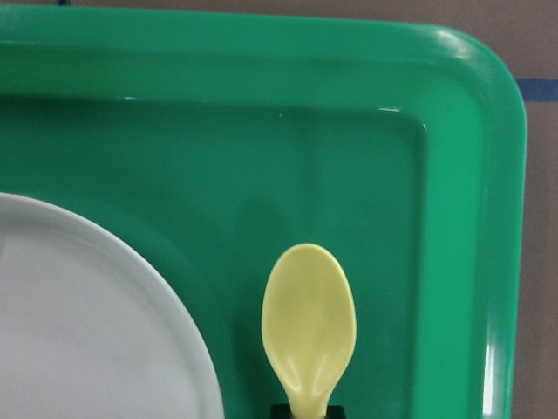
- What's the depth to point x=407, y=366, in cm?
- approx. 17.8 cm
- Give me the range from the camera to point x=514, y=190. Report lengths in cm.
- approx. 14.7 cm
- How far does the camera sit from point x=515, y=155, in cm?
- approx. 14.6 cm
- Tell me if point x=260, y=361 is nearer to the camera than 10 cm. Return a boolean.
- false
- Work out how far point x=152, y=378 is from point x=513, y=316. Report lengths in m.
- approx. 0.146 m
